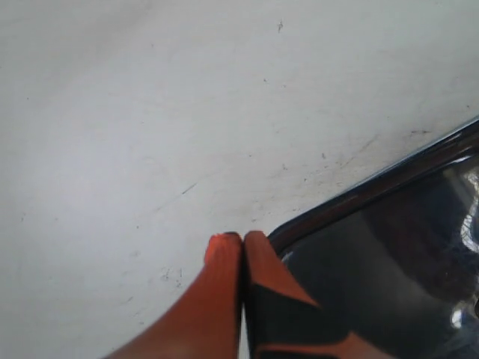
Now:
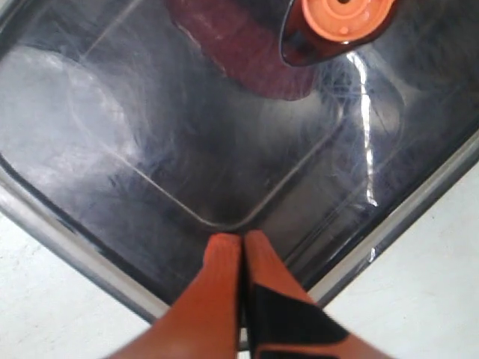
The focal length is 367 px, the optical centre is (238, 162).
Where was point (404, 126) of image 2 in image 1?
out of view
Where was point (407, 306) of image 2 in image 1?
out of view
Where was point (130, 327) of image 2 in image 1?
out of view
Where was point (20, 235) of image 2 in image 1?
hidden
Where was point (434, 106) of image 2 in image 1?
out of view
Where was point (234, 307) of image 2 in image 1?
on the gripper
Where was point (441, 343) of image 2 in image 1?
out of view
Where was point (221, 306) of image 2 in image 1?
on the gripper
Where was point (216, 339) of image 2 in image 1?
on the gripper
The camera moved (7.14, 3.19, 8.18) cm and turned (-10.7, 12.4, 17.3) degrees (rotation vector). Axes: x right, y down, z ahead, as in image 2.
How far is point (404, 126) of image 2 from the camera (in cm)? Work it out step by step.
In image 1: out of view, so can't triangulate
Depth ~ 21.0 cm
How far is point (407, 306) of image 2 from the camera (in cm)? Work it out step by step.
In image 1: out of view, so can't triangulate
Depth ~ 23.6 cm
